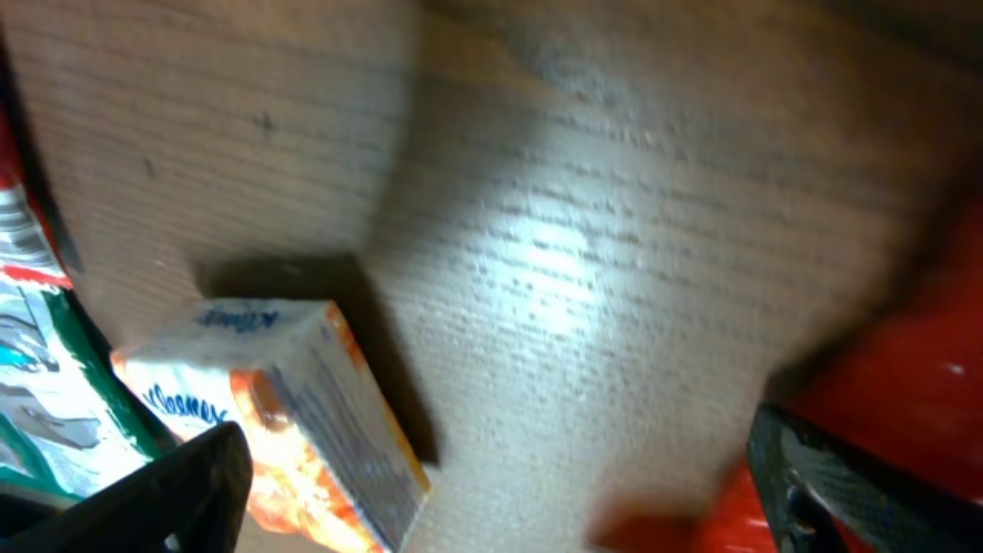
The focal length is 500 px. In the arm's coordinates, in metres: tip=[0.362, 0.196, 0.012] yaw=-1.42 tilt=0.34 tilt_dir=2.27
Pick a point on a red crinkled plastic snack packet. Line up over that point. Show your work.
Red crinkled plastic snack packet: at (28, 258)
Going straight down, the gripper lands at: (516, 371)
Gap right in the picture ≈ -0.130 m
Gap up in the picture ≈ 0.012 m
Picture right, in the arm's axes = (cos(yaw), sin(yaw)) = (cos(-1.42), sin(-1.42)) = (0.150, -0.989)
Picture up, in the arm's axes = (-sin(yaw), cos(yaw)) = (0.989, 0.150)
Move = gap right · picture right + gap up · picture up = -0.130 · (0.150, -0.989) + 0.012 · (0.989, 0.150) = (-0.008, 0.130) m
Target = tip + move = (0.362, 0.196) + (-0.008, 0.130) = (0.354, 0.326) m
Distance to move = √((-0.008)² + 0.130²) = 0.130 m
Lined up before the move (within 0.02 m)? 0.130 ≥ 0.02, so no
